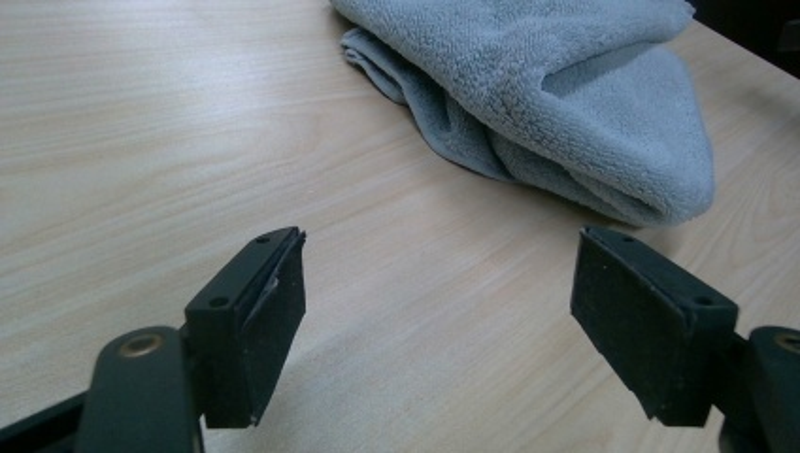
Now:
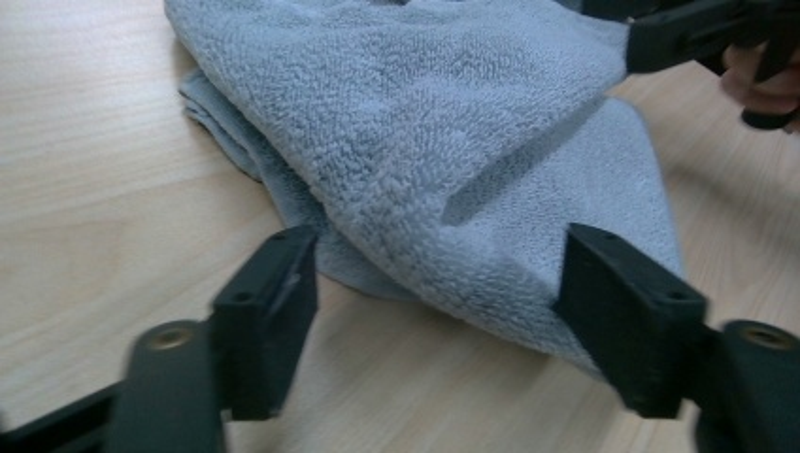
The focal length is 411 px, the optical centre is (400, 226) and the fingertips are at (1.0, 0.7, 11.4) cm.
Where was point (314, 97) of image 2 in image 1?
[452, 29]
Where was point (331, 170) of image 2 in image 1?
[466, 69]
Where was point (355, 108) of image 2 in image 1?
[481, 34]
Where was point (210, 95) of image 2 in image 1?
[366, 44]
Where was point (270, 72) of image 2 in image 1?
[421, 17]
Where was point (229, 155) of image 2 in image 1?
[376, 85]
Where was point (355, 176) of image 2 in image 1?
[482, 71]
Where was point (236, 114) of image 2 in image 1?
[389, 52]
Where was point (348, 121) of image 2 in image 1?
[477, 41]
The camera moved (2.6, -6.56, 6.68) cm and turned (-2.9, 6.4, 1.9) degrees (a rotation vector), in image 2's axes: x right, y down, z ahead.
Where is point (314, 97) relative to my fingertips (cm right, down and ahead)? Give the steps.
In image 1: (452, 29)
Lens distortion: small
Without the rotation = (452, 29) rotated by (2.9, -6.4, -1.9) degrees = (400, 3)
Parallax in y = 3 - 97 = -94 px
Pixels from centre = 3 - 226 = -223 px
Depth = (focal length × move down - pixels from centre × move ahead) / parallax = (411 × (-6.56) - (-223) × 6.68) / (-94) = (-2696.16 - (-1489.64)) / (-94) = -1206.52 / (-94) = 12.8 cm
Right of the camera = (x - centre x) × depth / focal length = (314 - 400) × 12.8 / 411 = -2.7 cm
Down from the camera = (y - centre y) × depth / focal length = (97 - 226) × 12.8 / 411 = -4.0 cm
Offset = (right, down, depth) - fingertips = (-2.7, -4.0, 12.8) - (1.0, 0.7, 11.4) = (-3.7, -4.7, 1.4) cm
Between the fingers? no
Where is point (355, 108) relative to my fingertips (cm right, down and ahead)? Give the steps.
In image 1: (481, 34)
Lens distortion: small
Without the rotation = (481, 34) rotated by (2.9, -6.4, -1.9) degrees = (429, 9)
Parallax in y = 9 - 108 = -99 px
Pixels from centre = 9 - 226 = -217 px
Depth = (focal length × move down - pixels from centre × move ahead) / parallax = (411 × (-6.56) - (-217) × 6.68) / (-99) = (-2696.16 - (-1449.56)) / (-99) = -1246.6 / (-99) = 12.6 cm
Right of the camera = (x - centre x) × depth / focal length = (355 - 400) × 12.6 / 411 = -1.4 cm
Down from the camera = (y - centre y) × depth / focal length = (108 - 226) × 12.6 / 411 = -3.6 cm
Offset = (right, down, depth) - fingertips = (-1.4, -3.6, 12.6) - (1.0, 0.7, 11.4) = (-2.4, -4.3, 1.2) cm
Between the fingers? no
